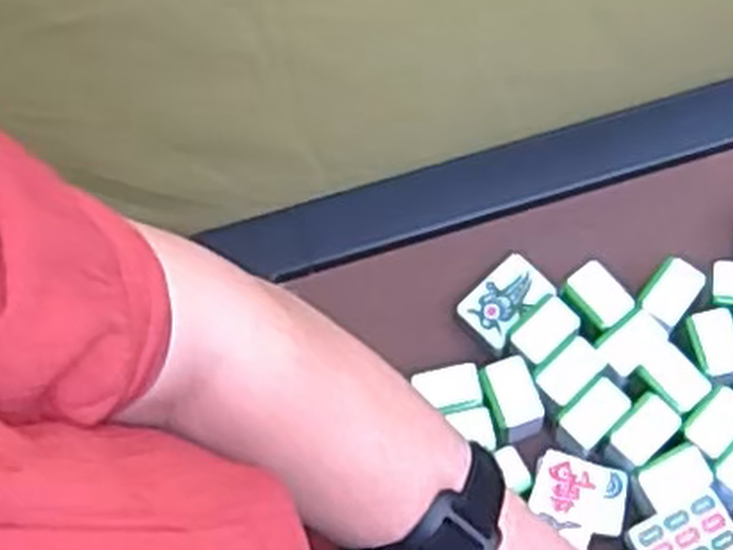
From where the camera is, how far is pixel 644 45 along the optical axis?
0.628m

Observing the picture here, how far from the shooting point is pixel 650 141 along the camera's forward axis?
25.98 inches

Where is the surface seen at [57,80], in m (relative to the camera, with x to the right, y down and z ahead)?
(-0.139, -0.089, 0.514)

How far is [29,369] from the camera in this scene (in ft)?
0.983

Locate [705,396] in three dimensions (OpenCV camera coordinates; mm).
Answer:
(190, 67, 560)

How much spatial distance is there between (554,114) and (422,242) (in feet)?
0.389

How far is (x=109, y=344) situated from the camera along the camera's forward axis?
328 millimetres

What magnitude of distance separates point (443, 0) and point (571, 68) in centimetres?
12.7

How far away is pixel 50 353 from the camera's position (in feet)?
0.995

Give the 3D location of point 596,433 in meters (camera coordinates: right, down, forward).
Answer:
(0.129, 0.087, 0.562)

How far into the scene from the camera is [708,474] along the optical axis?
544 mm

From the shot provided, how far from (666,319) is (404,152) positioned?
0.197 m

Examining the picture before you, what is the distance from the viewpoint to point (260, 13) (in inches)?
20.20

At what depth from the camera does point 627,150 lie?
65.8 cm

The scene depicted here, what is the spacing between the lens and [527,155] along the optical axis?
0.673 meters
